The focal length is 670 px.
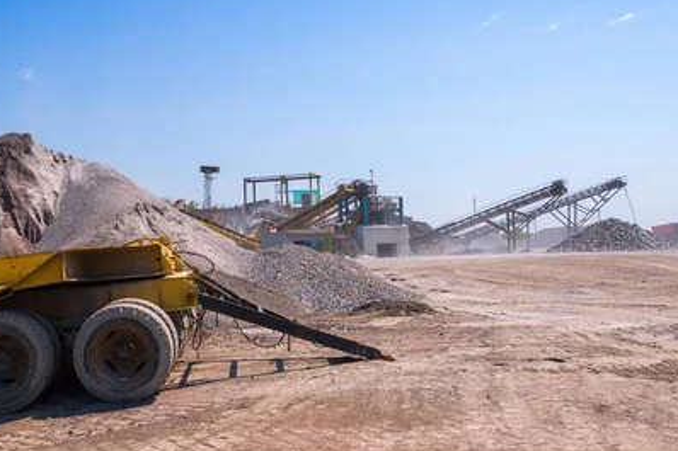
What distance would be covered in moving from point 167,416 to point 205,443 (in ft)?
3.17

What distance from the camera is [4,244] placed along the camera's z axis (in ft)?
46.8

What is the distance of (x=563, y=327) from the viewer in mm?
10812

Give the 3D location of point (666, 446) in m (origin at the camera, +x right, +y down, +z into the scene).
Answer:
(2.36, 1.59, 5.13)

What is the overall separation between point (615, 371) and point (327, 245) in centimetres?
2429

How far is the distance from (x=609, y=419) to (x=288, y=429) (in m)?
2.62

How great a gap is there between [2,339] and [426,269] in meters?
19.8

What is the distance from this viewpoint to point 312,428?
5598mm

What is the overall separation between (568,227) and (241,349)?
3347 centimetres

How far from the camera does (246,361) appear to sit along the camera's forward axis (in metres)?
8.57

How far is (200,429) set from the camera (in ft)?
18.4

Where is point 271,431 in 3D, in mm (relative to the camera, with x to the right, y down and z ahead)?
(-551, 1662, 5522)

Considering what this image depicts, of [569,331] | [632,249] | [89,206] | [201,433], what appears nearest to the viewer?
[201,433]

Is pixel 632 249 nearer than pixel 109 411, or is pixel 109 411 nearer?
pixel 109 411

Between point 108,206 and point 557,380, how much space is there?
511 inches

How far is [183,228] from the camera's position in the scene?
60.2ft

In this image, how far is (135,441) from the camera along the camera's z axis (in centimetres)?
535

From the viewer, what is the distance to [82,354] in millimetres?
6509

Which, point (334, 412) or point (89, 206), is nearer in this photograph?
point (334, 412)

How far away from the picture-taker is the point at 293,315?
13144mm

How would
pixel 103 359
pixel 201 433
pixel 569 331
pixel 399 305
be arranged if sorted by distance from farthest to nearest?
1. pixel 399 305
2. pixel 569 331
3. pixel 103 359
4. pixel 201 433

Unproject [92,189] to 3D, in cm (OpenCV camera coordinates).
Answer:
(-697, -100, 1860)

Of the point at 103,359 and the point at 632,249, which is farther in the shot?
the point at 632,249
